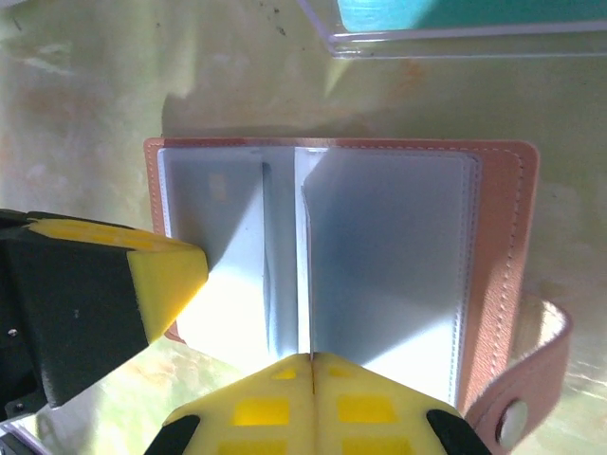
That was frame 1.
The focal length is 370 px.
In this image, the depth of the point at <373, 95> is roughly 0.120m.
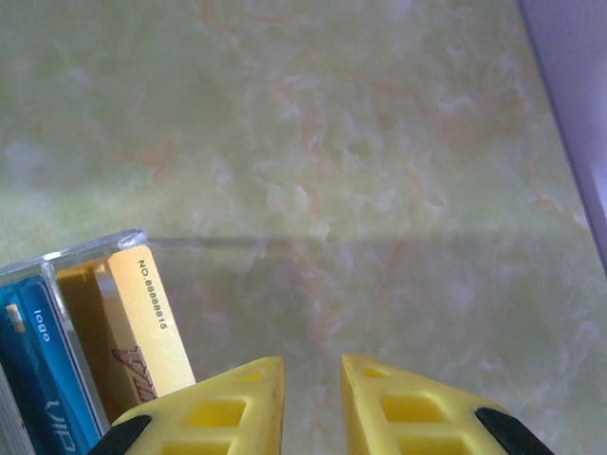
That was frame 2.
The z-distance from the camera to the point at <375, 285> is 0.217m.
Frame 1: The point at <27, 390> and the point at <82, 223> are 0.064m apart.
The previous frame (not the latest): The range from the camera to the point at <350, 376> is 0.077m.
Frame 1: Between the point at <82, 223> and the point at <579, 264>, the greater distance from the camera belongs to the point at <82, 223>.
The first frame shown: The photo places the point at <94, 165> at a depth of 0.210m.
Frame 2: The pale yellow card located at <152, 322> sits 0.129m from the camera.
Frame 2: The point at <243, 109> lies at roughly 0.197m from the camera.
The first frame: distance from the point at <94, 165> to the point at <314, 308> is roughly 0.157m
